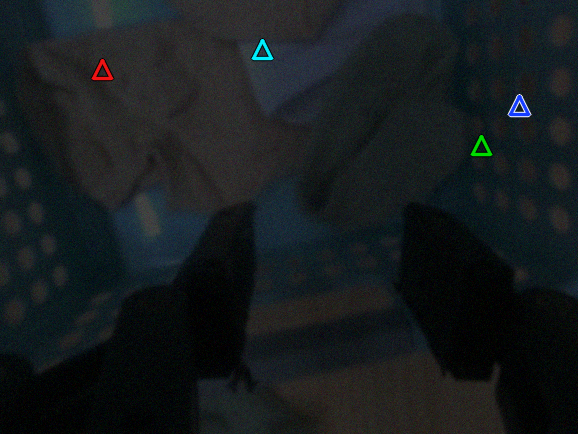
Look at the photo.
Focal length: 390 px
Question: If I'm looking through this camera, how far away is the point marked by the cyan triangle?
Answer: about 15.7 cm

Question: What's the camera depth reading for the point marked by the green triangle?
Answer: about 17.1 cm

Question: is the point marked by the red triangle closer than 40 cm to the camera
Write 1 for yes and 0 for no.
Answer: 1

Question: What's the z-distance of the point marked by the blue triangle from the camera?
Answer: about 14.4 cm

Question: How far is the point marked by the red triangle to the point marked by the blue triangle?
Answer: about 16.8 cm

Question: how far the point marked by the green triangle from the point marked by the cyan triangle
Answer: about 10.2 cm

